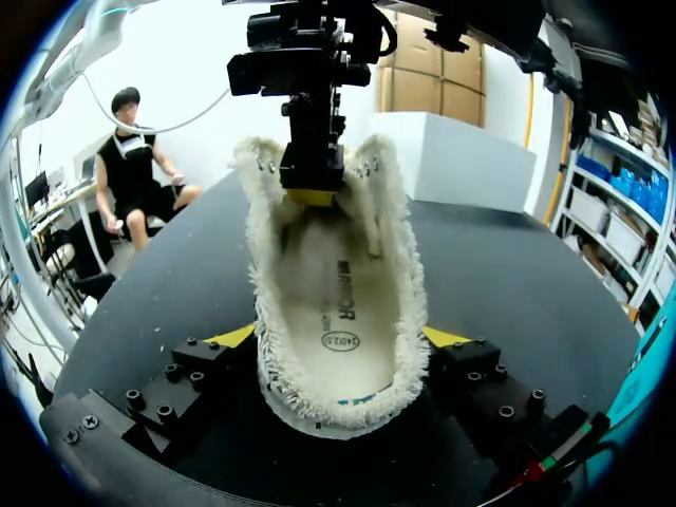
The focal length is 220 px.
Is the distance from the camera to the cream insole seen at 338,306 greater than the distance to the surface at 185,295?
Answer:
No
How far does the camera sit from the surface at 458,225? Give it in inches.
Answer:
10.7
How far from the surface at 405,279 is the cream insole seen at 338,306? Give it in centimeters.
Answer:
4.2
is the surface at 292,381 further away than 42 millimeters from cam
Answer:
Yes
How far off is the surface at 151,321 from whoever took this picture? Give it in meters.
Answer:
0.113
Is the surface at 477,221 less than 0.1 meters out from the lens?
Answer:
No
